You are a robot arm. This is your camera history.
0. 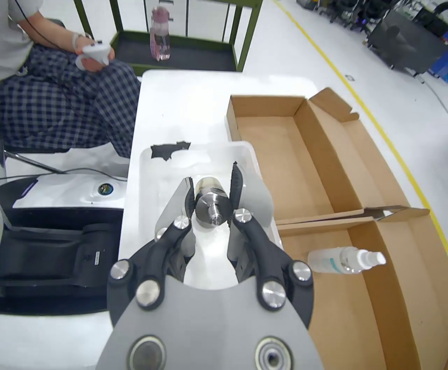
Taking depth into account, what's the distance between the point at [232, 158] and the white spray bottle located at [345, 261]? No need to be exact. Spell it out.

Ten inches

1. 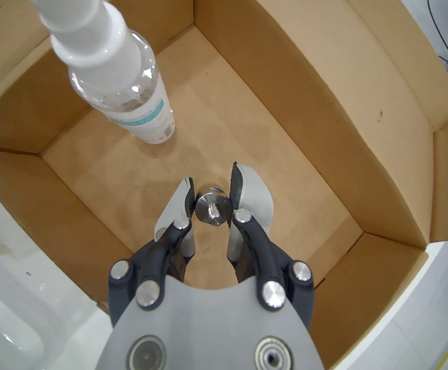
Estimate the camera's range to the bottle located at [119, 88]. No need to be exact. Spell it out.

Three inches

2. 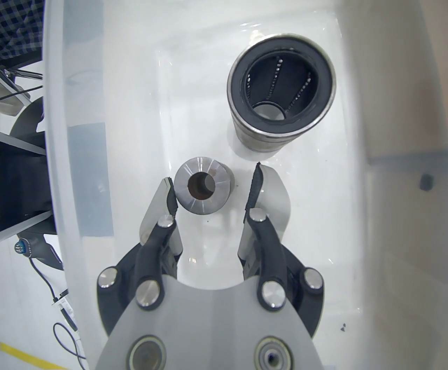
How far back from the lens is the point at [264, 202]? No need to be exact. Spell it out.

Four inches

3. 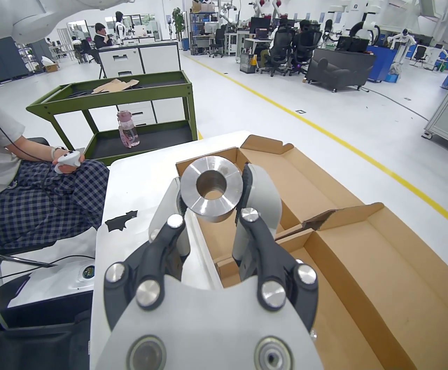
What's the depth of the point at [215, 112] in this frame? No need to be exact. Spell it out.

Ninety-one inches

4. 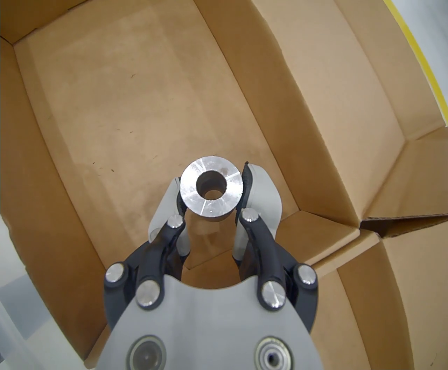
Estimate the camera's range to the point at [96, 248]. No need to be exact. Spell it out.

Six inches

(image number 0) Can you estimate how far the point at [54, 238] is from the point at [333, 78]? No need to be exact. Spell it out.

One hundred two inches

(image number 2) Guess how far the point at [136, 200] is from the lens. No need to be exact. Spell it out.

Seven inches

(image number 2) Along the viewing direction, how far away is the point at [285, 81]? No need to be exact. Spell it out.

Four inches

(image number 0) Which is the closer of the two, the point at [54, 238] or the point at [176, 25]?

The point at [54, 238]

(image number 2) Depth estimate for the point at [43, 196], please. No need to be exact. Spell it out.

Nineteen inches

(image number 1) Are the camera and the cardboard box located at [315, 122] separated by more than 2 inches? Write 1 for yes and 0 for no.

1

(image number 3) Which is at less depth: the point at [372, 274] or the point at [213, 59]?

The point at [372, 274]

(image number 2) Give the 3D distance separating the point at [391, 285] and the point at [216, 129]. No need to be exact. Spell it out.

Eight inches

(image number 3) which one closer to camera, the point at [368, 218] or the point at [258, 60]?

The point at [368, 218]

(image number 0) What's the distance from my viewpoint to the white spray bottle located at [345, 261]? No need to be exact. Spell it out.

Nine inches

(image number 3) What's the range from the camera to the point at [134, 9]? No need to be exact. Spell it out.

One hundred seventy-four inches

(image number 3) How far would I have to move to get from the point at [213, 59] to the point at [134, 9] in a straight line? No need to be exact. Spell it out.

One hundred four inches

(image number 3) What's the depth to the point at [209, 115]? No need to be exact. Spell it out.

Eighty-eight inches

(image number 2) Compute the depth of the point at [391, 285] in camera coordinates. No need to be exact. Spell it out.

Five inches

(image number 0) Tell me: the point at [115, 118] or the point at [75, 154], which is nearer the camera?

The point at [115, 118]

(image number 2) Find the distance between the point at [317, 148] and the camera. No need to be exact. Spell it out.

Five inches

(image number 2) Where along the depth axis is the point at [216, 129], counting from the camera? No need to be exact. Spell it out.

Six inches

